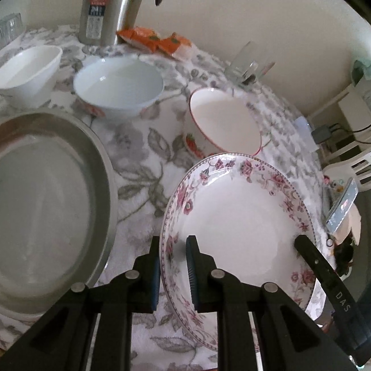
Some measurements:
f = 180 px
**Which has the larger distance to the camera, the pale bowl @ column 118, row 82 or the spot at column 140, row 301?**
pale bowl @ column 118, row 82

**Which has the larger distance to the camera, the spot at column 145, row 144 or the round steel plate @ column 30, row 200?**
spot at column 145, row 144

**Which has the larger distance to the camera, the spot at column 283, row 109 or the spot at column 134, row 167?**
spot at column 283, row 109

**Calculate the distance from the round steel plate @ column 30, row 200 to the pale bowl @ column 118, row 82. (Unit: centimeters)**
19.6

